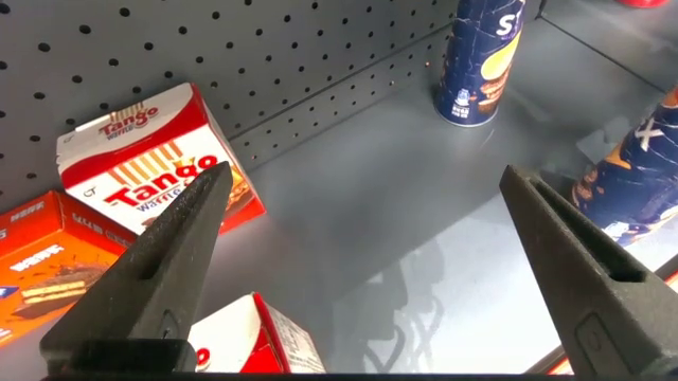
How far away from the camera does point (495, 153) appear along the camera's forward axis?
35.2 centimetres

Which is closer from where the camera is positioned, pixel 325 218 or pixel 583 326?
pixel 583 326

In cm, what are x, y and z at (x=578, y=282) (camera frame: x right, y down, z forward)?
(5.6, 2.0, 8.2)

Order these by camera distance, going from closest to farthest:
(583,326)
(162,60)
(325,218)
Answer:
(583,326) < (162,60) < (325,218)

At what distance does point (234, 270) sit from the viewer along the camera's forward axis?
318 mm

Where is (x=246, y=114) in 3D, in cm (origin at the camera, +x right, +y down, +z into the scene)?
(-8.4, -7.4, 31.7)

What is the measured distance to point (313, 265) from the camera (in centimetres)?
31.2

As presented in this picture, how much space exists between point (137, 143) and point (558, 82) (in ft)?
1.387

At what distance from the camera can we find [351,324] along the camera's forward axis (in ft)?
0.929

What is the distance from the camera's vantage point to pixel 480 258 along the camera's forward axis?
0.301 metres

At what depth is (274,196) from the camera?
1.160 ft

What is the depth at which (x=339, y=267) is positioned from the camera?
12.15 inches

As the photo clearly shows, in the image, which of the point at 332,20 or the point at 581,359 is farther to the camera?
the point at 332,20

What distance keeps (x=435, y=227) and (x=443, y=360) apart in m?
0.111

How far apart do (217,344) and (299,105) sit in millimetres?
245

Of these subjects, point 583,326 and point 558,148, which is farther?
point 558,148

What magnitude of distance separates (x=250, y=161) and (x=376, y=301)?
0.187 m

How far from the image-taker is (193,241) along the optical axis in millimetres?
90

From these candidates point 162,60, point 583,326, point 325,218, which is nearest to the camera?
point 583,326

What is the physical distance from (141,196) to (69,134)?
61mm

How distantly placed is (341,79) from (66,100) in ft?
0.740

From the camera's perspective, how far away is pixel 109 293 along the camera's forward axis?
0.071 m

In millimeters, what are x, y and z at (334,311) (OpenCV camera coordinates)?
(-4, 96, 290)
